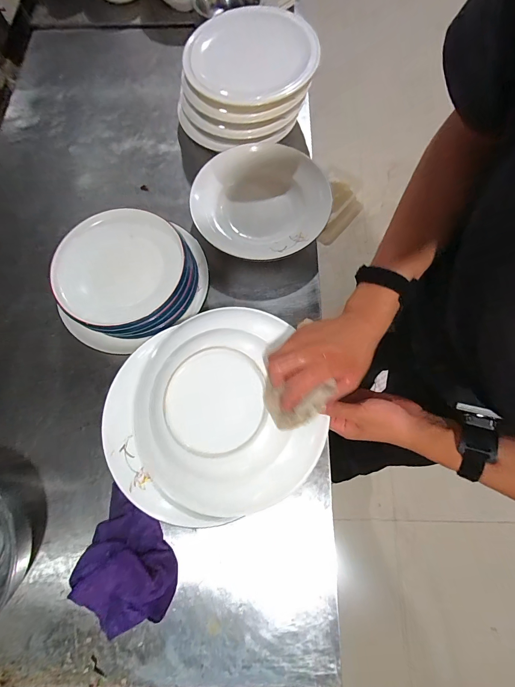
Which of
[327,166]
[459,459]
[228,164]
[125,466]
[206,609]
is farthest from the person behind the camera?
[327,166]

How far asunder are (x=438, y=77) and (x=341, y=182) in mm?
738

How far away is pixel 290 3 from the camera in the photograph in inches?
35.74

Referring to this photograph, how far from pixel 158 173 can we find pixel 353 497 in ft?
4.282

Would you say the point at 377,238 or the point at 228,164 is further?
the point at 377,238

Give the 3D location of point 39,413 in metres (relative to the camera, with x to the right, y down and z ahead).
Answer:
(-0.428, 0.136, 0.625)

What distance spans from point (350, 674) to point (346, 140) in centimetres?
245.5

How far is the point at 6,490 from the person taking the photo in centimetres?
57.4

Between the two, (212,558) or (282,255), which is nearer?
(212,558)

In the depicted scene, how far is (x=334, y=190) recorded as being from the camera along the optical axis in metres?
1.673

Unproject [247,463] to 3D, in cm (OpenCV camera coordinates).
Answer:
(-1.2, 15.6, 41.3)

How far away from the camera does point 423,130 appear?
171.2cm

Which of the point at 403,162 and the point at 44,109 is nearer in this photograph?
the point at 44,109

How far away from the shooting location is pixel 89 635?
1.662ft

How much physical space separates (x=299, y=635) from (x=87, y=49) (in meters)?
1.488

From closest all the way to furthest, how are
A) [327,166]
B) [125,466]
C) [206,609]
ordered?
[125,466] → [206,609] → [327,166]

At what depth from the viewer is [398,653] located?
1.305 m

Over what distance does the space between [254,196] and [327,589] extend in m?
0.777

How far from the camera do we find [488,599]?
1.388 metres

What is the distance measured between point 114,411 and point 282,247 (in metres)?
0.447

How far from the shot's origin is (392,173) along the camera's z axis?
171.6 cm

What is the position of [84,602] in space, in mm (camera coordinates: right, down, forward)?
(-270, 404, 502)

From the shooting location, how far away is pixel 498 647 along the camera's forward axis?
4.343 feet
